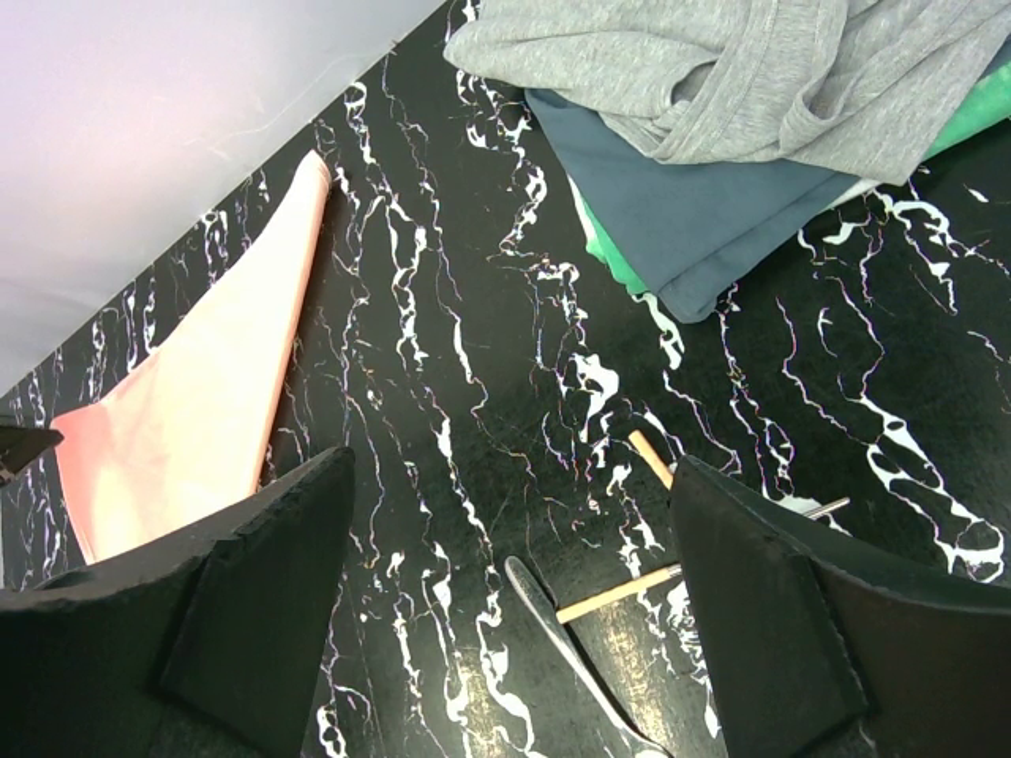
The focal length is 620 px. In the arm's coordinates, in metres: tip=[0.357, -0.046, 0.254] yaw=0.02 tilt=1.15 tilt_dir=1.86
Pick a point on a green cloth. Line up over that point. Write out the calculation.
Green cloth: at (984, 106)
Where the gripper would land: (726, 490)
Error right in the image ≈ 0.139 m
Error up in the image ≈ 0.174 m
Image right, in the arm's axes = (cos(yaw), sin(yaw)) = (cos(0.02), sin(0.02)) = (1.000, 0.020)
Image up, in the arm's axes = (-sin(yaw), cos(yaw)) = (-0.020, 1.000)
Move = error right · image right + error up · image up = 0.139 · (1.000, 0.020) + 0.174 · (-0.020, 1.000) = (0.136, 0.177) m
New position = tip + move = (0.357, -0.046) + (0.136, 0.177) = (0.493, 0.131) m
Distance to move = √(0.136² + 0.177²) = 0.223 m
Lined up to begin with (within 0.02 m)? 0.223 ≥ 0.02, so no
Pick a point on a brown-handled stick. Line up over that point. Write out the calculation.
Brown-handled stick: at (605, 599)
Where the gripper would land: (726, 490)
Error right in the image ≈ -0.074 m
Error up in the image ≈ -0.064 m
Image right, in the arm's axes = (cos(yaw), sin(yaw)) = (cos(0.02), sin(0.02)) = (1.000, 0.020)
Image up, in the arm's axes = (-sin(yaw), cos(yaw)) = (-0.020, 1.000)
Move = error right · image right + error up · image up = -0.074 · (1.000, 0.020) + (-0.064) · (-0.020, 1.000) = (-0.073, -0.065) m
New position = tip + move = (0.357, -0.046) + (-0.073, -0.065) = (0.284, -0.111) m
Distance to move = √((-0.073)² + (-0.065)²) = 0.098 m
Lined up to begin with (within 0.02 m)? 0.098 ≥ 0.02, so no
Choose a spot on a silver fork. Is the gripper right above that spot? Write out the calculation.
Silver fork: at (522, 580)
Where the gripper would land: (726, 490)
Error right in the image ≈ -0.135 m
Error up in the image ≈ -0.055 m
Image right, in the arm's axes = (cos(yaw), sin(yaw)) = (cos(0.02), sin(0.02)) = (1.000, 0.020)
Image up, in the arm's axes = (-sin(yaw), cos(yaw)) = (-0.020, 1.000)
Move = error right · image right + error up · image up = -0.135 · (1.000, 0.020) + (-0.055) · (-0.020, 1.000) = (-0.134, -0.058) m
New position = tip + move = (0.357, -0.046) + (-0.134, -0.058) = (0.223, -0.104) m
Distance to move = √((-0.134)² + (-0.058)²) = 0.146 m
Lined up (within 0.02 m)? 0.146 ≥ 0.02, so no
